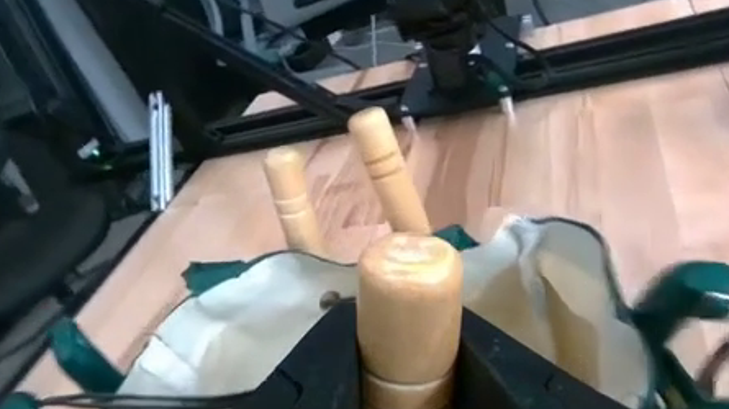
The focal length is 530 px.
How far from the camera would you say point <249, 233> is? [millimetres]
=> About 545 millimetres.
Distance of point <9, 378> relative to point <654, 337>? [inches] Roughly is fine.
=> About 21 inches.
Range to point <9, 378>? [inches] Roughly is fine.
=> About 19 inches.
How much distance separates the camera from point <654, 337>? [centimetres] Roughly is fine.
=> About 16 centimetres.
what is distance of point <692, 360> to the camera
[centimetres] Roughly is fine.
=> About 28 centimetres.
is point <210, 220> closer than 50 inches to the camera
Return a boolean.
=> True
